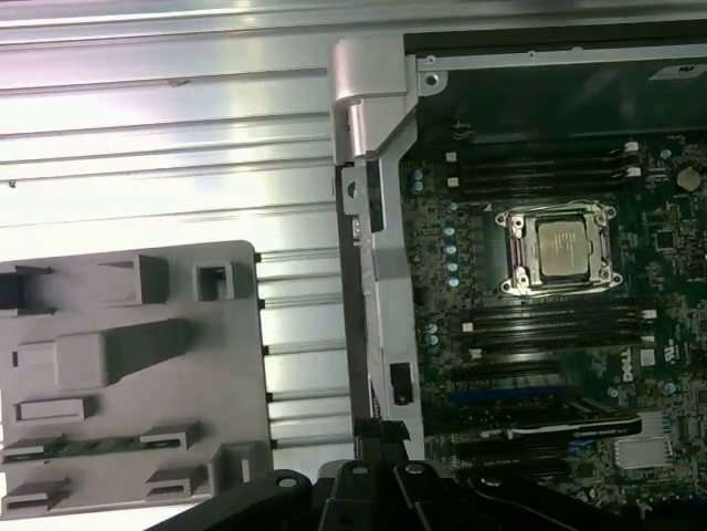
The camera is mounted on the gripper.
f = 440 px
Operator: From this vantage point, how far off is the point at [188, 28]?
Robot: 15.0 inches
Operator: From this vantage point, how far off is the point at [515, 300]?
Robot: 14.1 inches
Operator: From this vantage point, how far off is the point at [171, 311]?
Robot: 14.3 inches
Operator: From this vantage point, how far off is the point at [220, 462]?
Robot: 13.2 inches
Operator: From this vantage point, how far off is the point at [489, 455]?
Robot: 13.9 inches
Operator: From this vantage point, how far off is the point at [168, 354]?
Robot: 13.1 inches
